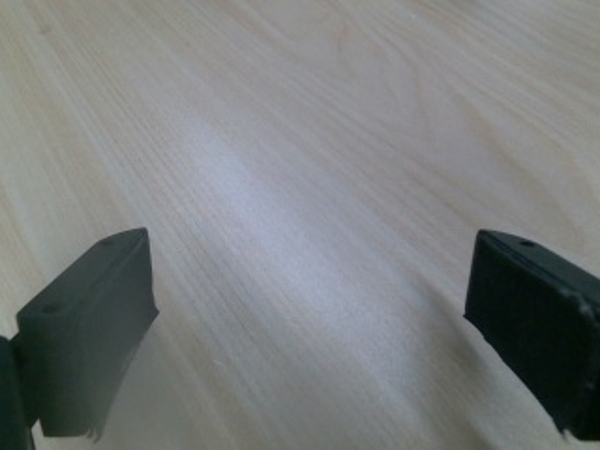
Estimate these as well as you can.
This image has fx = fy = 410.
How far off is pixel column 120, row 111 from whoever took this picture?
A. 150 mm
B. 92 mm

A.

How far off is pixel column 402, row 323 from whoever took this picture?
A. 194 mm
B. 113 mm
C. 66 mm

B.

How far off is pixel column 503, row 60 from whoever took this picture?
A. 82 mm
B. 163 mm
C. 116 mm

B.

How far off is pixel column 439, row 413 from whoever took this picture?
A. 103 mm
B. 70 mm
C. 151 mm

A.

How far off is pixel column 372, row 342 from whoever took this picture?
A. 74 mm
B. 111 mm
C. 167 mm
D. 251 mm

B.

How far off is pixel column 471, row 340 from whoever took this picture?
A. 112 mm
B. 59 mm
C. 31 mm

A.

